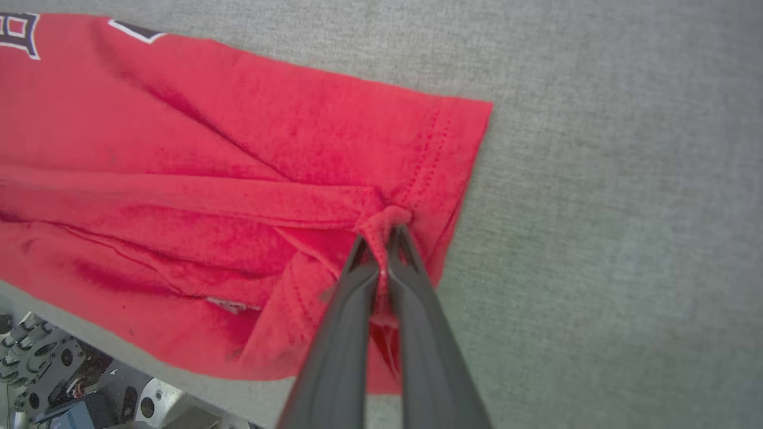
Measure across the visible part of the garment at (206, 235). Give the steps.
Actual span ≈ 14.6 cm
Edges: (177, 365), (248, 53)
Apparent span = √((248 − 177)² + (365 − 53)²) = 320 px
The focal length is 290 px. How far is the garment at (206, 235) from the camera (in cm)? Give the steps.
Depth = focal length × actual span / apparent span = 290 × 14.6 / 320 = 13.2 cm
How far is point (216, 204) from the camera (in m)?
0.12
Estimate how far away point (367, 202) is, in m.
0.11
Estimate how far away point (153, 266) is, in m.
0.14
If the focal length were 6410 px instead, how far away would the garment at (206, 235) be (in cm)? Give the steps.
Depth = focal length × actual span / apparent span = 6410 × 14.6 / 320 = 292.5 cm
